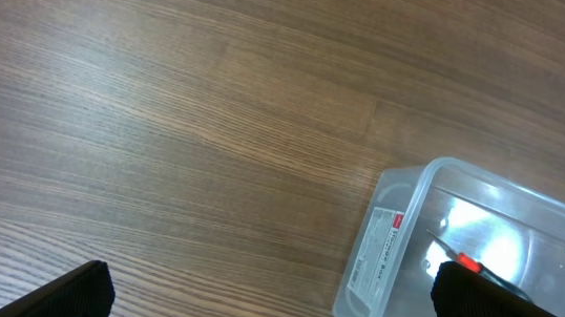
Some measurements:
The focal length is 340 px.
distance from fingertips to the container at <535, 239> (cm) = 41.1
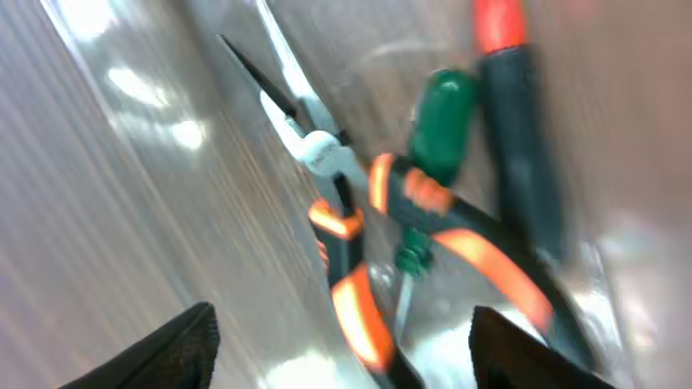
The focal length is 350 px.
distance from fingertips to the green screwdriver at <446, 107> (cm) = 7.3
